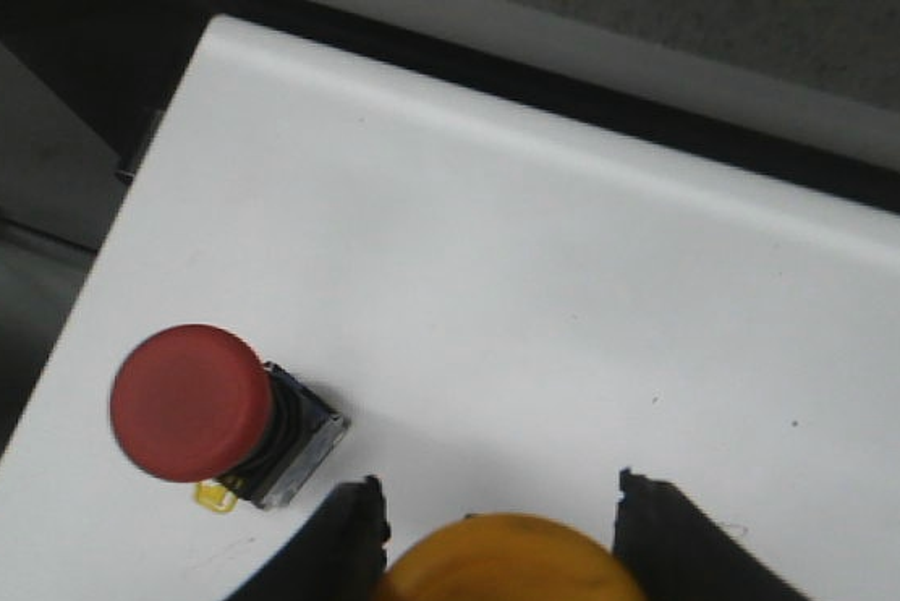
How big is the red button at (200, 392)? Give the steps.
True span ≈ 3.7 cm
Edge pixels: (133, 460), (246, 347)
Span in pixels = √((246 − 133)² + (460 − 347)²) = 160 px
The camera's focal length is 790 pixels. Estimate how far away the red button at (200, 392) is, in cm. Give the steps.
Depth = focal length × true span / span in pixels = 790 × 3.7 / 160 = 18.3 cm
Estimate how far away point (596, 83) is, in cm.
27.4
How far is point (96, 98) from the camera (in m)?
0.464
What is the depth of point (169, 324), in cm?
27.2
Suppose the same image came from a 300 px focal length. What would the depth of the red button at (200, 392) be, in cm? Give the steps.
Depth = focal length × true span / span in pixels = 300 × 3.7 / 160 = 6.9 cm
